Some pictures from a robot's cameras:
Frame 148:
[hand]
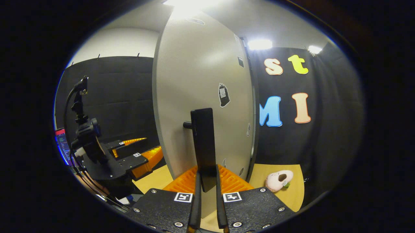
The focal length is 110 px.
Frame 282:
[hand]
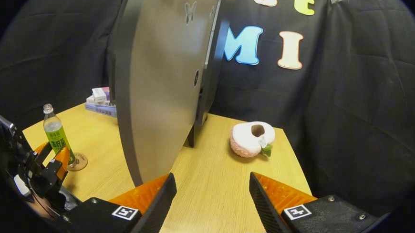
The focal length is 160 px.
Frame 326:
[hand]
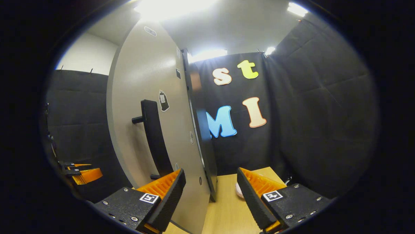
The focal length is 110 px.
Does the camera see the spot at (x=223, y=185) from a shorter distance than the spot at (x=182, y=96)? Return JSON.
{"estimate": false}

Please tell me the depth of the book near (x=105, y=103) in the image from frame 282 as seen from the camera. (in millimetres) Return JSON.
{"estimate_mm": 538}

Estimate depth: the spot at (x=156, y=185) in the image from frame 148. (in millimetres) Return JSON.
{"estimate_mm": 442}

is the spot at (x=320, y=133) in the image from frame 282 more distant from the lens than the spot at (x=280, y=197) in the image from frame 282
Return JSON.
{"estimate": true}

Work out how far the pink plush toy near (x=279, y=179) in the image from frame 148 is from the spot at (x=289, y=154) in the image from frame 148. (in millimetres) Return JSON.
{"estimate_mm": 443}

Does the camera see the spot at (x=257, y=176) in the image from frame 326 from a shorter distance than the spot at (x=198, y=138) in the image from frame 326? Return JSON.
{"estimate": true}

